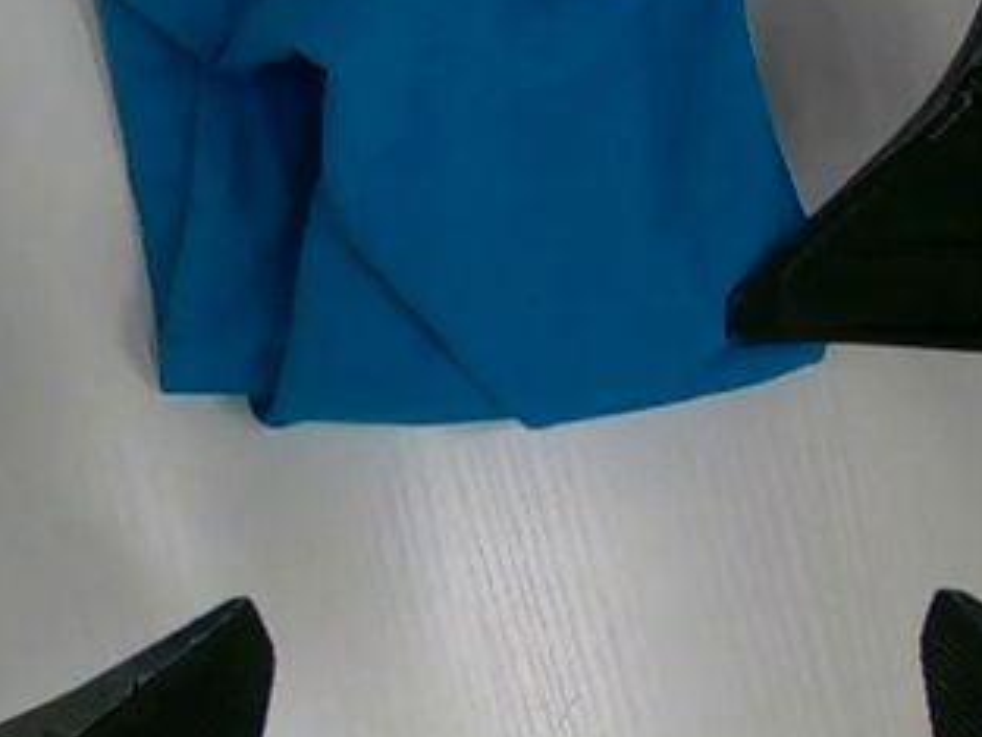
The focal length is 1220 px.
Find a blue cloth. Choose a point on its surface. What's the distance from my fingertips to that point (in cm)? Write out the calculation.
Where the fingertips would meet: at (577, 624), depth ≈ 14.9 cm
Blue cloth: at (459, 167), depth ≈ 28.4 cm
Ahead = object depth − fingertip depth = 28.4 − 14.9 = 13.5 cm
Right of the fingertips ≈ -2.9 cm
Down from the fingertips ≈ -9.1 cm
Total distance = √(ahead² + right² + down²) = √(13.5² + (-2.9)² + (-9.1)²) = 16.5 cm
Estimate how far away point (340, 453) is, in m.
0.301
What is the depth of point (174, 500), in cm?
28.4
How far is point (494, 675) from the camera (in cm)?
31.8
